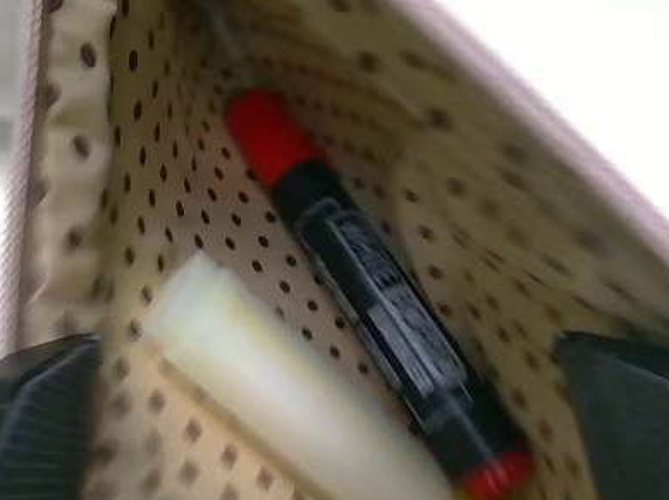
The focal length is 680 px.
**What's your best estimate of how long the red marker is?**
99 mm

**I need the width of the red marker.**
15 mm

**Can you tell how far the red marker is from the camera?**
139 mm

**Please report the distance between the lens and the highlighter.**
130 mm

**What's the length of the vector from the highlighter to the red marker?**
30 mm

